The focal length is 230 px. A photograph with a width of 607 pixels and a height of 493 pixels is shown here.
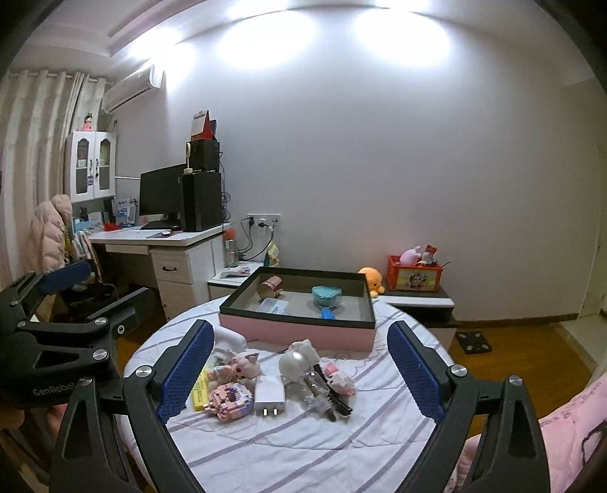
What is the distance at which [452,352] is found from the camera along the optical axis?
1236mm

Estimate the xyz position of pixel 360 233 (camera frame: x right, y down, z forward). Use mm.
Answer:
(400, -172, 1481)

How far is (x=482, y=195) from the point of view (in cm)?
121.2

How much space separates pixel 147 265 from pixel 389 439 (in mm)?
2471

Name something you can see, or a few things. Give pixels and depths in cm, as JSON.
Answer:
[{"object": "toys", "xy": [243, 370], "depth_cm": 28.4}]

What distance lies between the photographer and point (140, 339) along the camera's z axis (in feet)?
4.496

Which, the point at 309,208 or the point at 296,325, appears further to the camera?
the point at 309,208

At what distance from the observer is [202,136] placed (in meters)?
1.236

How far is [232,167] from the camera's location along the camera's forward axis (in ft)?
4.984

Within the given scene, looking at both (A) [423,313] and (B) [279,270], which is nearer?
(B) [279,270]

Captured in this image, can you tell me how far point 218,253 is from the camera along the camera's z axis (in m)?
1.483

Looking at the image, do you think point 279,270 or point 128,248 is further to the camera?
point 128,248

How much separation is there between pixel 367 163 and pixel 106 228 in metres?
2.310

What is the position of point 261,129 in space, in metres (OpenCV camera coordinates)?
(-0.251, -0.890, 1.403)

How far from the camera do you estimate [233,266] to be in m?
1.568

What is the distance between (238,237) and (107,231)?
1.378 meters

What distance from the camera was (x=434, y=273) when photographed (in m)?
1.239

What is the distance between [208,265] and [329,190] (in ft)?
2.927
